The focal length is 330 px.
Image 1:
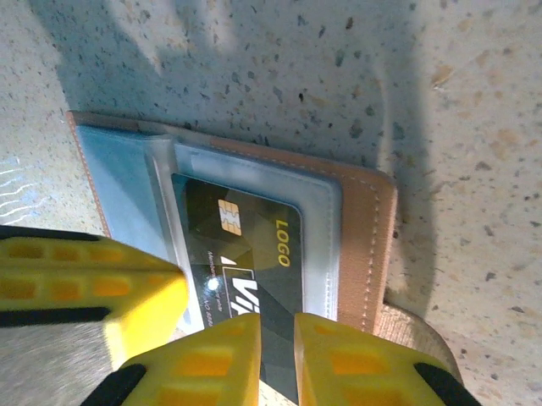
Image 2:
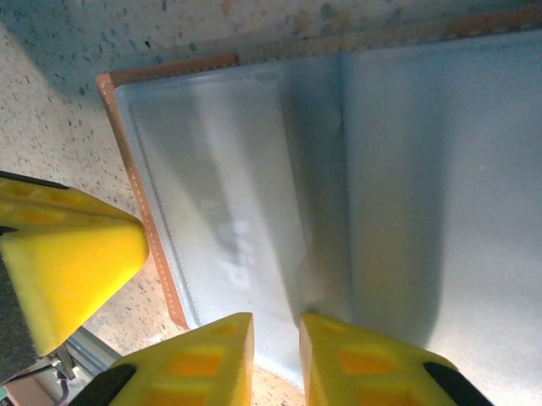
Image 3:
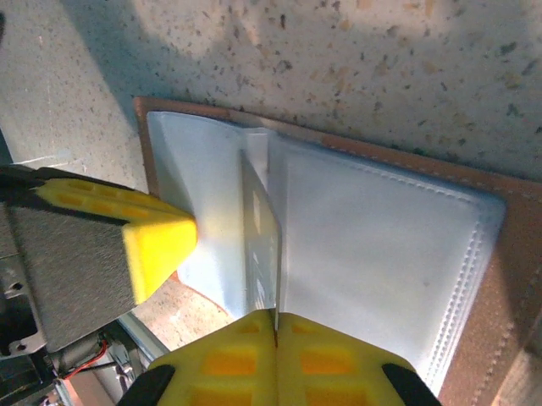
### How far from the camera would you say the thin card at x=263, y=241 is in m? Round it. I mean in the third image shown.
Roughly 0.12 m.

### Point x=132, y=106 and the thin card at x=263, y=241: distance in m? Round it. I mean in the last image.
Roughly 0.11 m.

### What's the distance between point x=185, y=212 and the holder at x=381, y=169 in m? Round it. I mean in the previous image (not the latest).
Roughly 0.07 m.

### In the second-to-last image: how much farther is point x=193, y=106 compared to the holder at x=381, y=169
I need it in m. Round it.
Roughly 0.02 m.

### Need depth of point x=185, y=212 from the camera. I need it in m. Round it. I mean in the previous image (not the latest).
Roughly 0.11 m.

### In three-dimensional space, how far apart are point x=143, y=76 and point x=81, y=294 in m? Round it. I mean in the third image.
Roughly 0.10 m.

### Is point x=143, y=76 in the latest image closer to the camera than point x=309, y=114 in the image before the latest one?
No.

